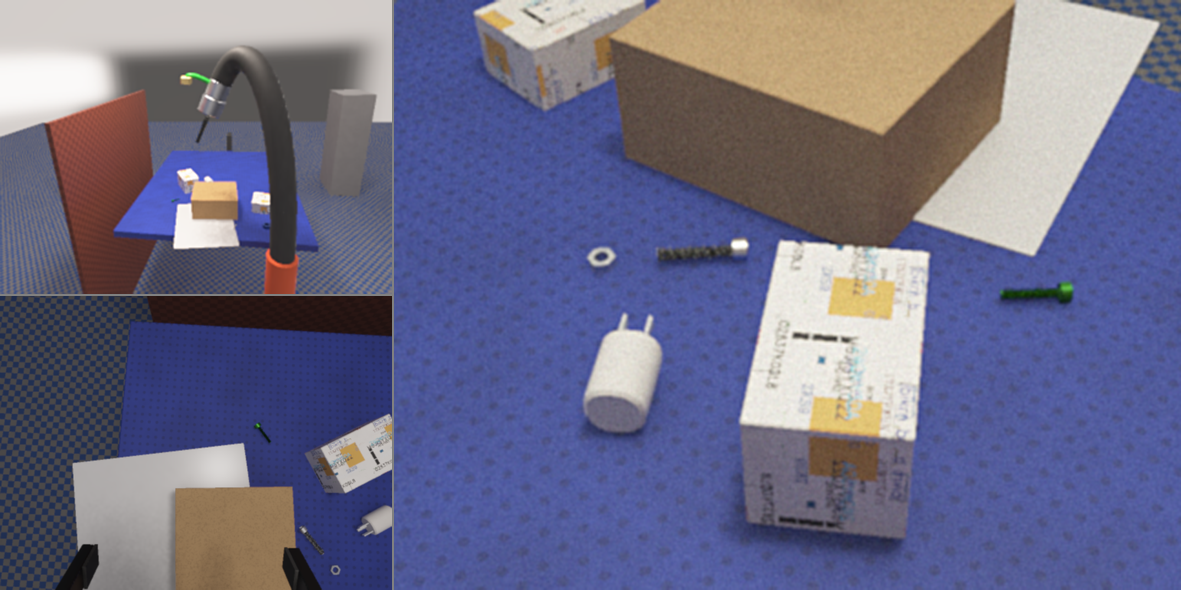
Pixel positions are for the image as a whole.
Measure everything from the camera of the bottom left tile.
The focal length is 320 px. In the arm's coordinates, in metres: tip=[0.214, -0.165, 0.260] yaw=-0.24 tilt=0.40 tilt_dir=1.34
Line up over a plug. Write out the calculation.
Plug: pixel (377, 520)
Where the gripper would land: (192, 517)
Error right in the picture ≈ 0.269 m
Error up in the picture ≈ -0.005 m
Picture right, in the arm's axes = (cos(yaw), sin(yaw)) = (cos(-0.24), sin(-0.24)) = (0.971, -0.238)
Picture up, in the arm's axes = (-sin(yaw), cos(yaw)) = (0.238, 0.971)
Move = error right × picture right + error up × picture up = 0.269 × (0.971, -0.238) + (-0.005) × (0.238, 0.971) = (0.260, -0.069) m
Target = tip + move = (0.214, -0.165) + (0.260, -0.069) = (0.474, -0.234) m
Length of the move = √(0.260² + (-0.069)²) = 0.269 m
Lined up before the move (within 0.02 m)? 0.269 ≥ 0.02, so no
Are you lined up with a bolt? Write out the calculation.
Bolt: pixel (262, 432)
Where the gripper would land: (192, 517)
Error right in the picture ≈ 0.107 m
Error up in the picture ≈ 0.127 m
Picture right, in the arm's axes = (cos(yaw), sin(yaw)) = (cos(-0.24), sin(-0.24)) = (0.971, -0.238)
Picture up, in the arm's axes = (-sin(yaw), cos(yaw)) = (0.238, 0.971)
Move = error right × picture right + error up × picture up = 0.107 × (0.971, -0.238) + 0.127 × (0.238, 0.971) = (0.134, 0.098) m
Target = tip + move = (0.214, -0.165) + (0.134, 0.098) = (0.348, -0.067) m
Length of the move = √(0.134² + 0.098²) = 0.166 m
Lined up (within 0.02 m)? 0.166 ≥ 0.02, so no
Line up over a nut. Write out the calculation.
Nut: pixel (337, 569)
Where the gripper would land: (192, 517)
Error right in the picture ≈ 0.218 m
Error up in the picture ≈ -0.080 m
Picture right, in the arm's axes = (cos(yaw), sin(yaw)) = (cos(-0.24), sin(-0.24)) = (0.971, -0.238)
Picture up, in the arm's axes = (-sin(yaw), cos(yaw)) = (0.238, 0.971)
Move = error right × picture right + error up × picture up = 0.218 × (0.971, -0.238) + (-0.080) × (0.238, 0.971) = (0.193, -0.130) m
Target = tip + move = (0.214, -0.165) + (0.193, -0.130) = (0.407, -0.295) m
Length of the move = √(0.193² + (-0.130)²) = 0.233 m
Lined up before the move (within 0.02 m)? 0.233 ≥ 0.02, so no
